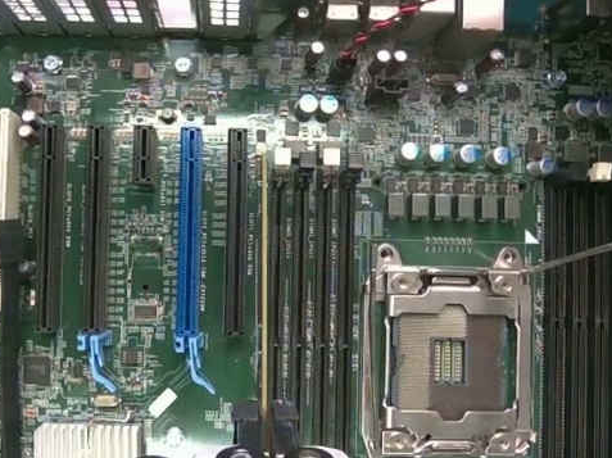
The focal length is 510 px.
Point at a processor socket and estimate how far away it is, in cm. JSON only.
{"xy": [449, 352], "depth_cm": 22.3}
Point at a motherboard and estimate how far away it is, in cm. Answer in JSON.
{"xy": [466, 172], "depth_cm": 22.7}
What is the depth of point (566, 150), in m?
0.223
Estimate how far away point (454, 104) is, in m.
0.229
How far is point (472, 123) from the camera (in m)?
0.227
